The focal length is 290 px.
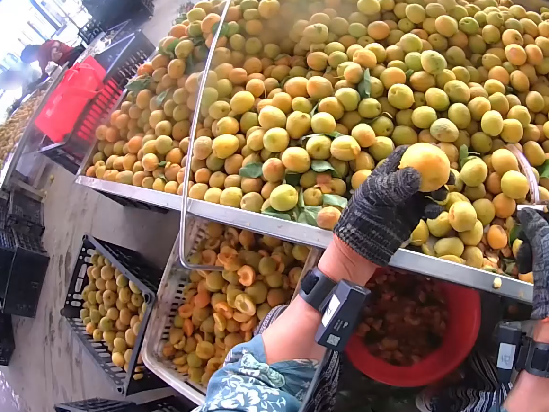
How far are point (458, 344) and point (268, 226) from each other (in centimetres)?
43.4

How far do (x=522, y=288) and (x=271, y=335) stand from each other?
33.2 centimetres

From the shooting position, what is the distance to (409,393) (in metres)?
0.602

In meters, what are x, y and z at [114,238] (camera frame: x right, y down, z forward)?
(-0.745, 0.114, 1.189)

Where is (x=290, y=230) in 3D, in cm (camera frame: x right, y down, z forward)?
(2.3, 3.5, 42.4)

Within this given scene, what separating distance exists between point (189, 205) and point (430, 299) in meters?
0.560

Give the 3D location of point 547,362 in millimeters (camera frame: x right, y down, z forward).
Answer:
(262, 144, 157)

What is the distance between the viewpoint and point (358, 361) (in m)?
0.504

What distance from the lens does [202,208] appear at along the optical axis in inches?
19.78

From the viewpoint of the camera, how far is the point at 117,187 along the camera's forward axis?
62.0 centimetres

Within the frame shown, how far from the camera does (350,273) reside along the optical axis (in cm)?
29.4

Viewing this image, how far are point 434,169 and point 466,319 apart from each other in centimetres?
40.7

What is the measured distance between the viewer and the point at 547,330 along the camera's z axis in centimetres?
16.8

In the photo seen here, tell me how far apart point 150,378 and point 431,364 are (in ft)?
2.690

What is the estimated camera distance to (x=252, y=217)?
45.4 cm

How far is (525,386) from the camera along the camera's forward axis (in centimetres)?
17.5

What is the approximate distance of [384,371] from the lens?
1.625 ft
